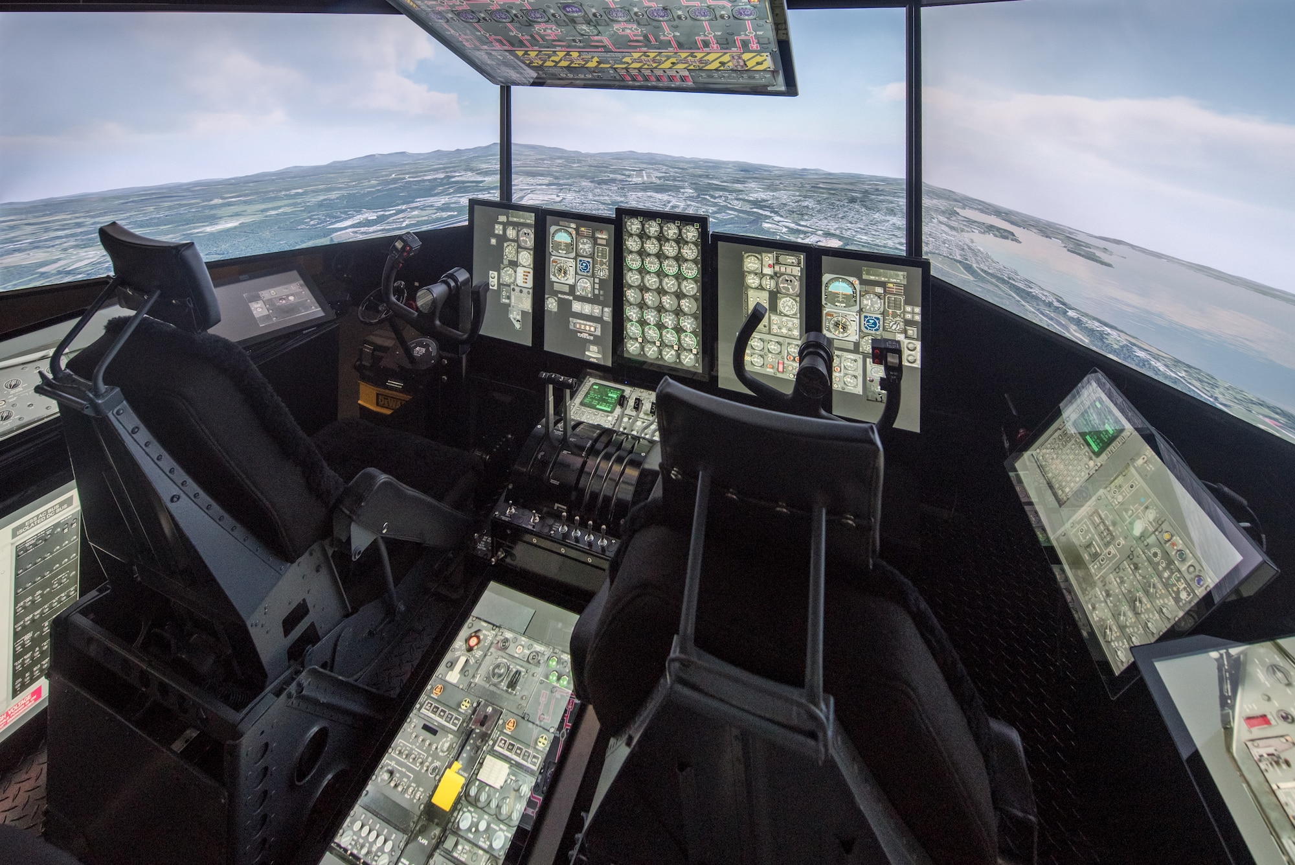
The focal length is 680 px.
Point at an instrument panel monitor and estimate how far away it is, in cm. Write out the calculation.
Location: (1126, 526)
Opposite edges: (1062, 404), (1183, 632)
Span in the image = √((1183 − 1062)² + (632 − 404)²) = 258 px
Actual span ≈ 42.6 cm
Distance from the camera = focal length × actual span ÷ span in the image = 680 × 42.6 ÷ 258 = 112.3 cm
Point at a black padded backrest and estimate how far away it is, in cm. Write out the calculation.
Location: (221, 430)
Opposite edges: (107, 324), (327, 531)
Span in the image = √((327 − 107)² + (531 − 324)²) = 302 px
Actual span ≈ 53.1 cm
Distance from the camera = focal length × actual span ÷ span in the image = 680 × 53.1 ÷ 302 = 119.6 cm
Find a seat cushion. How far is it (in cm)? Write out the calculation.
Location: (401, 460)
Opposite edges: (315, 434), (476, 482)
Span in the image = √((476 − 315)² + (482 − 434)²) = 168 px
Actual span ≈ 47.4 cm
Distance from the camera = focal length × actual span ÷ span in the image = 680 × 47.4 ÷ 168 = 191.9 cm
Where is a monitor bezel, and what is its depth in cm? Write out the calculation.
Location: (703, 294)
Opposite edges: (658, 210), (673, 374)
Span in the image = √((673 − 658)² + (374 − 210)²) = 165 px
Actual span ≈ 48.9 cm
Distance from the camera = focal length × actual span ÷ span in the image = 680 × 48.9 ÷ 165 = 201.5 cm
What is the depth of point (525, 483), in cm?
186.9
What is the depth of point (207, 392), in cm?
115.3
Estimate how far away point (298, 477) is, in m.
1.312
